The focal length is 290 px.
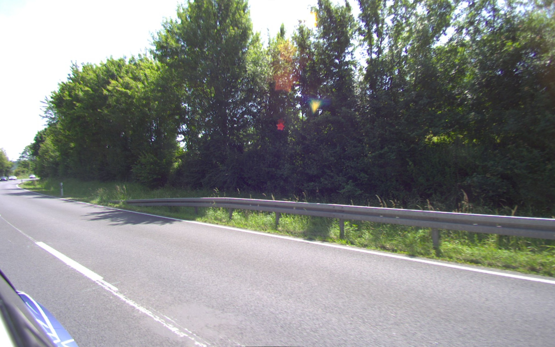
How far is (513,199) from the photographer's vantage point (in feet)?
26.5

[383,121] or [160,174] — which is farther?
[160,174]

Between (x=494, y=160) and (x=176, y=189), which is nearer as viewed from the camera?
(x=494, y=160)

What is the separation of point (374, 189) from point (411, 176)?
1271 millimetres

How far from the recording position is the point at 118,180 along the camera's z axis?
26.5 meters

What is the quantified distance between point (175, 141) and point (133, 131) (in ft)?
17.9

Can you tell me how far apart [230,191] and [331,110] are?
7309mm

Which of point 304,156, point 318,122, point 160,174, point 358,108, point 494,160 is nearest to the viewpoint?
point 494,160

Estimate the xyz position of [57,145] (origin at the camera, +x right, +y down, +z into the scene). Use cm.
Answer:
(-3271, -400, 4375)

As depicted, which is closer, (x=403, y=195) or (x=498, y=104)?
(x=498, y=104)

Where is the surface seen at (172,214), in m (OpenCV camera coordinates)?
(-3.94, 1.60, 11.29)

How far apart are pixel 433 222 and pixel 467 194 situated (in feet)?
14.5

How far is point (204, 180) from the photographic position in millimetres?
16701

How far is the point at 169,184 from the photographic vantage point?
2056 centimetres

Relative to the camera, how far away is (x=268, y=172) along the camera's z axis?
13.9 m

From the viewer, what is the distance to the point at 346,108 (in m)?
10.2

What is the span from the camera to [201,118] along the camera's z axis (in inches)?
723

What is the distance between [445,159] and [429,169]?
526 mm

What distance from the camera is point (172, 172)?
2156 cm

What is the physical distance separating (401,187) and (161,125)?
1854cm

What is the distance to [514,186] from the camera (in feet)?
25.0

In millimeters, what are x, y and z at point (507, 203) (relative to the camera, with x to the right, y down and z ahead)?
(6621, 841, 8139)

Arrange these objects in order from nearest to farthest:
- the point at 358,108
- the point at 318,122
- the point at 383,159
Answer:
the point at 383,159, the point at 358,108, the point at 318,122
